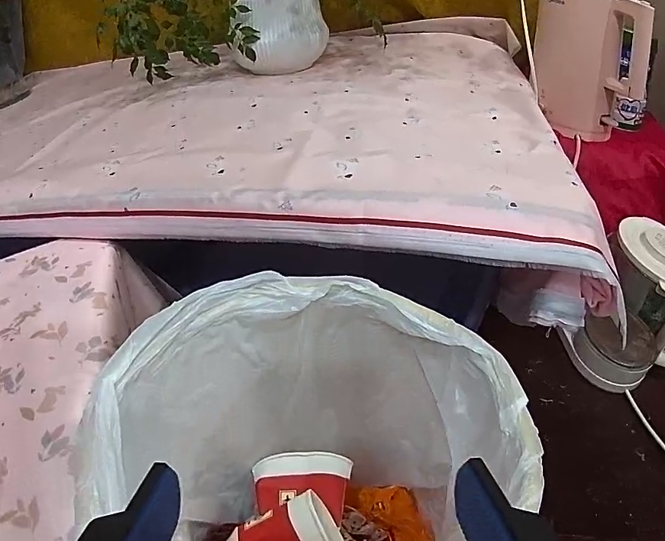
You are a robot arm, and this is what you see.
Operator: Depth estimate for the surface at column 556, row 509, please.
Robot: 44.7 centimeters
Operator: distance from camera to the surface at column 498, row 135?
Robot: 49.3 centimeters
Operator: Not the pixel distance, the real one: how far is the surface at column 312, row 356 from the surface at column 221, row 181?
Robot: 17.9 centimeters
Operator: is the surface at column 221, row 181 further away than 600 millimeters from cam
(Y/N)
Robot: N
